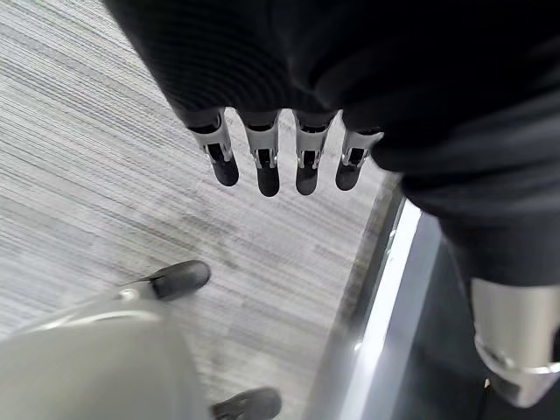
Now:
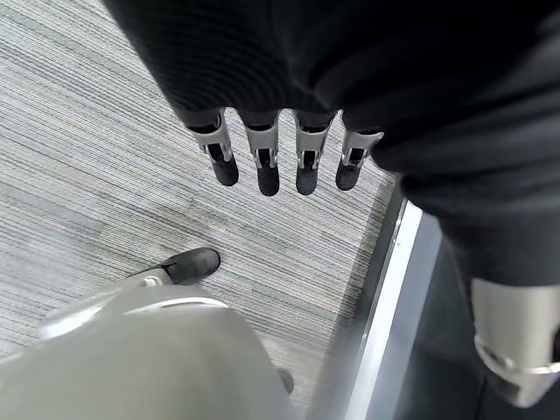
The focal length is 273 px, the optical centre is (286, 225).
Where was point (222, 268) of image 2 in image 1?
[212, 281]
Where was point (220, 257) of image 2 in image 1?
[211, 270]
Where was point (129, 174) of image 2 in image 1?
[123, 187]
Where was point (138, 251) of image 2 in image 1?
[128, 264]
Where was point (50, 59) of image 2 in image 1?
[51, 77]
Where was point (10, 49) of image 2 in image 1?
[14, 68]
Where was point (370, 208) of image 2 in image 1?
[366, 222]
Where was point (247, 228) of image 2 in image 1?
[239, 241]
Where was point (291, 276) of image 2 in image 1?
[284, 290]
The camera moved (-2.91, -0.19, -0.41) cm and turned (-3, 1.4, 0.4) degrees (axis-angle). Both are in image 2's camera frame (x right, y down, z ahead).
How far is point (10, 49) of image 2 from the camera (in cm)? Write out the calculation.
Same point in image 1: (14, 68)
Lens distortion: small
Corrected for the turn = (14, 68) rotated by (3, -1.4, -0.4) degrees = (-10, 46)
Disparity in x = -10 - 10 = -20 px
Pixels from centre = -10 - 286 = -296 px
Depth = (focal length * move right - pixels from centre * move ahead) / disparity = (273 * (-2.91) - (-296) * (-0.41)) / (-20) = (-794.43 - 121.36) / (-20) = -915.79 / (-20) = 45.8 cm
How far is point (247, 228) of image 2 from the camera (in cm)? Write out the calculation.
Same point in image 1: (239, 241)
Lens distortion: small
Corrected for the turn = (239, 241) rotated by (3, -1.4, -0.4) degrees = (232, 227)
Disparity in x = 232 - 247 = -15 px
Pixels from centre = 232 - 286 = -54 px
Depth = (focal length * move right - pixels from centre * move ahead) / disparity = (273 * (-2.91) - (-54) * (-0.41)) / (-15) = (-794.43 - 22.14) / (-15) = -816.57 / (-15) = 54.4 cm
